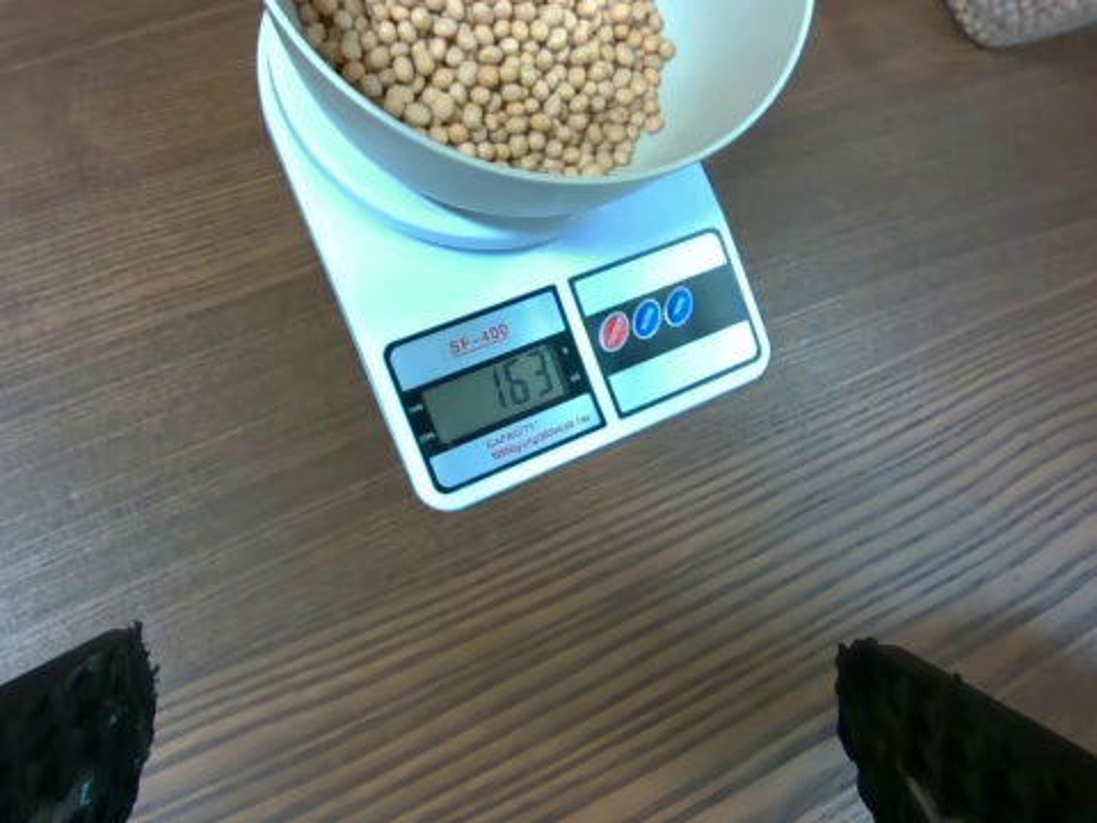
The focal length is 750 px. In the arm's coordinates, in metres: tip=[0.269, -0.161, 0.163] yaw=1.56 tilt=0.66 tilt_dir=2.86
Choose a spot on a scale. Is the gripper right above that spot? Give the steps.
Scale: pixel (535, 376)
Where the gripper would land: (410, 594)
Error right in the image ≈ 0.041 m
Error up in the image ≈ 0.077 m
Image right, in the arm's axes = (cos(yaw), sin(yaw)) = (cos(1.56), sin(1.56)) = (0.011, 1.000)
Image up, in the arm's axes = (-sin(yaw), cos(yaw)) = (-1.000, 0.011)
Move = error right * image right + error up * image up = 0.041 * (0.011, 1.000) + 0.077 * (-1.000, 0.011) = (-0.077, 0.042) m
Target = tip + move = (0.269, -0.161) + (-0.077, 0.042) = (0.192, -0.119) m
Length of the move = sqrt((-0.077)^2 + 0.042^2) = 0.088 m
Lined up (within 0.02 m)? 0.088 >= 0.02, so no
